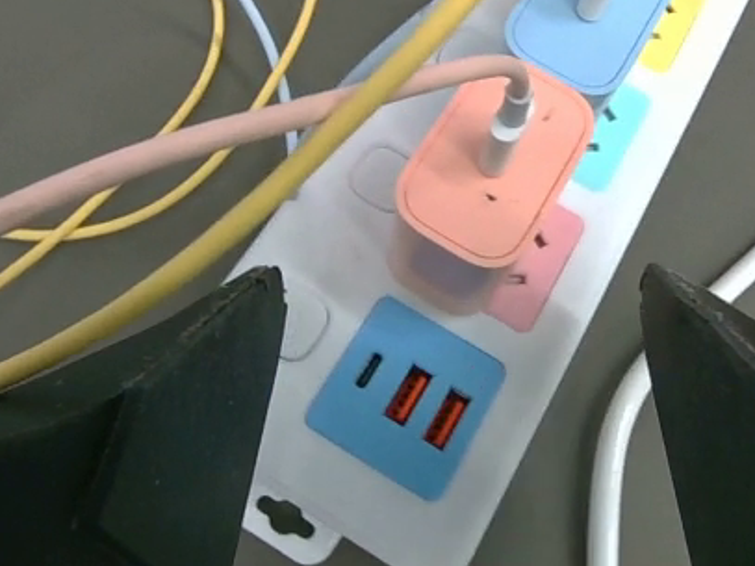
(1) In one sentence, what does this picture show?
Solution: It shows a robot gripper's view of a white power strip with colorful chargers plugged in and cables around it.
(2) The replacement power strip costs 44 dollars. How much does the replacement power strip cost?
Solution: The replacement power strip costs 44 dollars.
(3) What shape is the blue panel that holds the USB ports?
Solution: A square with rounded corners
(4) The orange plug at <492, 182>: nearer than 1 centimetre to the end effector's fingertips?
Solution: Nope.
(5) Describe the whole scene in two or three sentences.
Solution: A white power strip with colored socket areas lies diagonally on a dark grey surface, with an orange charger and a blue charger plugged into it. Yellow, pink, pale blue and white cables run around and across it. Two dark gripper fingers reach in from the left and right sides.
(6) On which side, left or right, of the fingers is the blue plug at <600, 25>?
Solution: right
